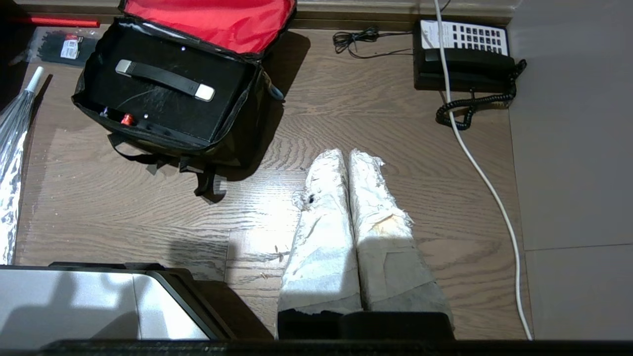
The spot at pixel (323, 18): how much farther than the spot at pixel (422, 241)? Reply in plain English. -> 4.0 in, approximately.
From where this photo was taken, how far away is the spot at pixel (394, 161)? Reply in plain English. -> Maybe 27.5 in.
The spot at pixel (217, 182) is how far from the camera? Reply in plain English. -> Close to 27.3 in.
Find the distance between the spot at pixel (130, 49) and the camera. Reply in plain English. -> Depth: 23.9 in.
